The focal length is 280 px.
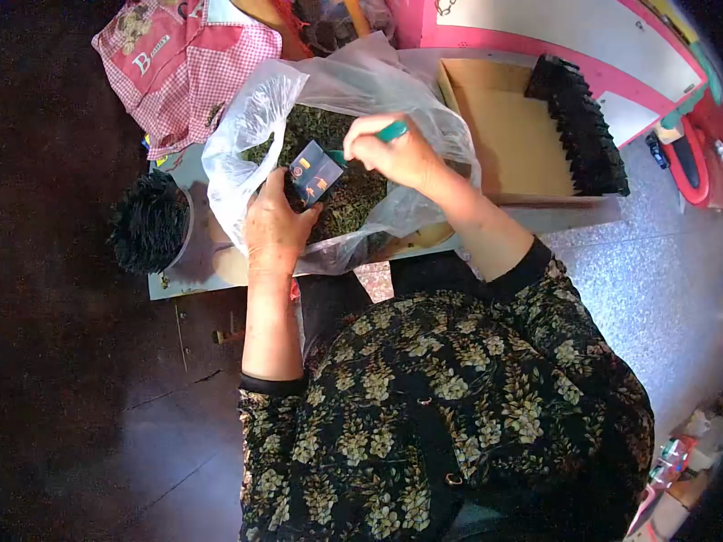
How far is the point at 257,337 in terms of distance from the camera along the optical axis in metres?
0.290

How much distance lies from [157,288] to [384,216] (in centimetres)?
49.2

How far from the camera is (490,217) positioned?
10.55 inches

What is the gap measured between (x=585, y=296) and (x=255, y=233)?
137.8 cm

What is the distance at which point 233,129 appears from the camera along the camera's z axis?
0.237m

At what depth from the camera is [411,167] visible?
247 mm

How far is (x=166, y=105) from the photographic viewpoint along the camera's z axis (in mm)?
394

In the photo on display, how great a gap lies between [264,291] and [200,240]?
300 mm

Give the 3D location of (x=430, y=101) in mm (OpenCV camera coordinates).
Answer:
(99, -232, 323)

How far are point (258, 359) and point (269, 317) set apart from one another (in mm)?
54

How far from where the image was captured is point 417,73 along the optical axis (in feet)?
1.356

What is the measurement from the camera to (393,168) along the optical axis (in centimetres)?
24.5

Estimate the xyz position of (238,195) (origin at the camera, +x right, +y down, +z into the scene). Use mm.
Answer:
(-147, -92, 302)

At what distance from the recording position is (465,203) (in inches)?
10.49

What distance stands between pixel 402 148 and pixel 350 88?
0.201 meters

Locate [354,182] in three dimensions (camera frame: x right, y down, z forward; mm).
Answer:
(-9, -126, 379)

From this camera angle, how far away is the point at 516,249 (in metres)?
0.264

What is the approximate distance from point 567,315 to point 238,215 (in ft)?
1.257
